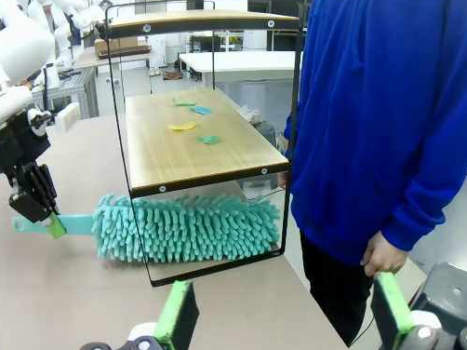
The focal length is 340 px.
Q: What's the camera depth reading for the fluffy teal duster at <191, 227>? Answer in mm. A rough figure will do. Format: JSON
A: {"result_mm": 475}
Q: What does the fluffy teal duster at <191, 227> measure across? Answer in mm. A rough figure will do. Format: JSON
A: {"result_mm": 99}
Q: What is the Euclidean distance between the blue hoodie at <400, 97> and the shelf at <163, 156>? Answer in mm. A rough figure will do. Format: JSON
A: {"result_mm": 340}
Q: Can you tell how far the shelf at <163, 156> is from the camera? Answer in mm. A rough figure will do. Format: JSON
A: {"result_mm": 432}
